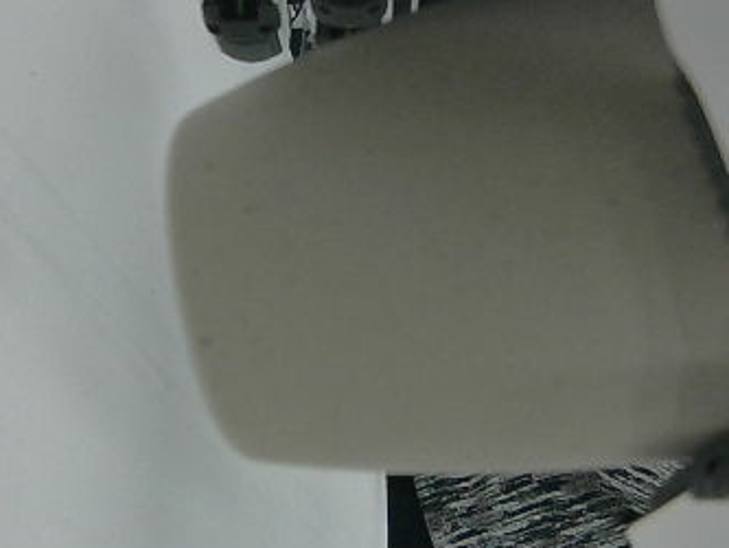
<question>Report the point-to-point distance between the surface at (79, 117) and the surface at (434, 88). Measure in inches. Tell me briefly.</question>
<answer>Straight line: 13.5 inches.</answer>
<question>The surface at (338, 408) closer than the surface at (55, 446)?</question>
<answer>yep</answer>
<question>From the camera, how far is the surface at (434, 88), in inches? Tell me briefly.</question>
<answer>Its depth is about 4.6 inches.</answer>
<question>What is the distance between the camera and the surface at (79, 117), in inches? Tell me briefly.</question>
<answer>16.9 inches, roughly.</answer>
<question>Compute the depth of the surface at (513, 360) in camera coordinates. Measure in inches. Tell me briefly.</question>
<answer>Around 4.5 inches.</answer>
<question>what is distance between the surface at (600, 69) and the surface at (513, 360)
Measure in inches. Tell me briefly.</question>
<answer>1.3 inches or so.</answer>
